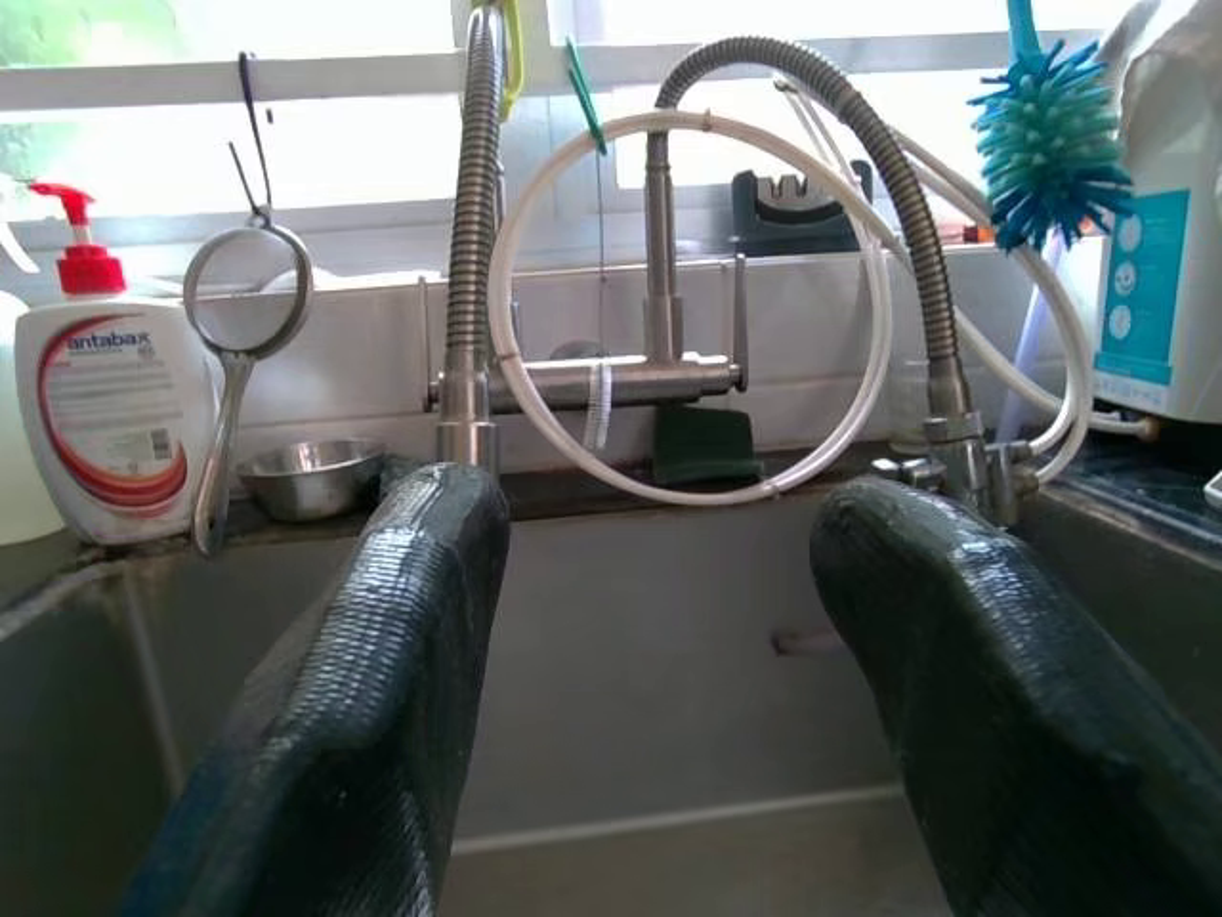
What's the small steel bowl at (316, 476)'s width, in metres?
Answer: Approximately 0.073 m.
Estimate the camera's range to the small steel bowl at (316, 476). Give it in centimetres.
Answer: Approximately 42.6 cm.
